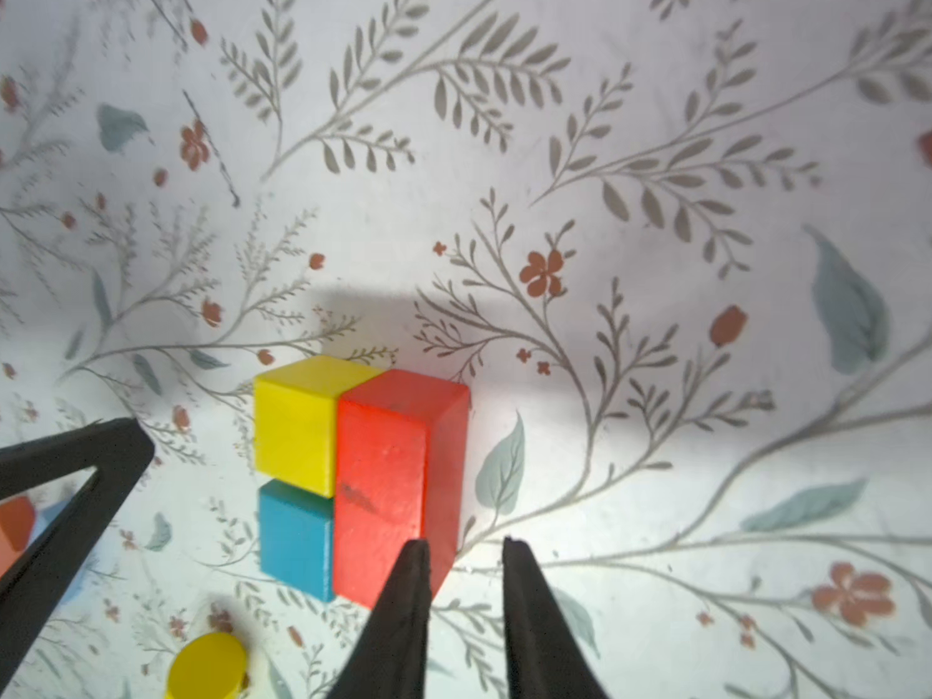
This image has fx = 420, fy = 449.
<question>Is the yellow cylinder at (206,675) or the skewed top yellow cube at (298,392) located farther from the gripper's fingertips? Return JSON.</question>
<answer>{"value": "yellow cylinder"}</answer>
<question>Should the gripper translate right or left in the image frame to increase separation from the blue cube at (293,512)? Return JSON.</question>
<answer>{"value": "right"}</answer>
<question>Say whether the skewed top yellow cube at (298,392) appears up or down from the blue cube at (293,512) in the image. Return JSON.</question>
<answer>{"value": "up"}</answer>
